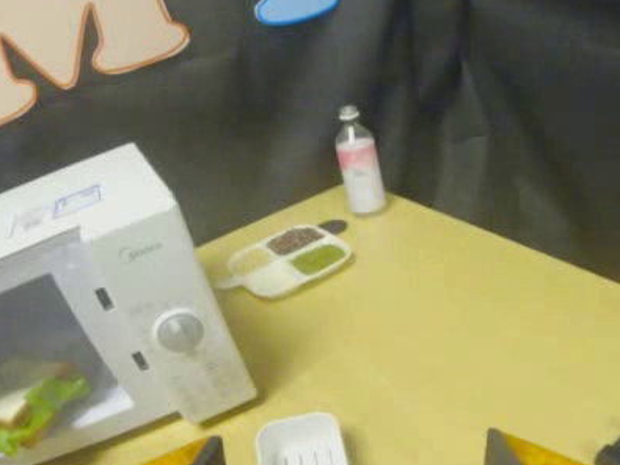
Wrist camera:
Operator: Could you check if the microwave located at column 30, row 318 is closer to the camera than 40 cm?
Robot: no
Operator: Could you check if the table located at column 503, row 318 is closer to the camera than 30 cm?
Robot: no
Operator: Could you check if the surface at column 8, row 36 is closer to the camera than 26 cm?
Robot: no
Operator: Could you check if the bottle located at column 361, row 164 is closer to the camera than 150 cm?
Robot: yes
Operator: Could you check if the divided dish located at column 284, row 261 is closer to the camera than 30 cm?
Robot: no
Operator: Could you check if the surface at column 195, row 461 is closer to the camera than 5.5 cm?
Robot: no
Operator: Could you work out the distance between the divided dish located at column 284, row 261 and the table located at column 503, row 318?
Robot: 32 cm
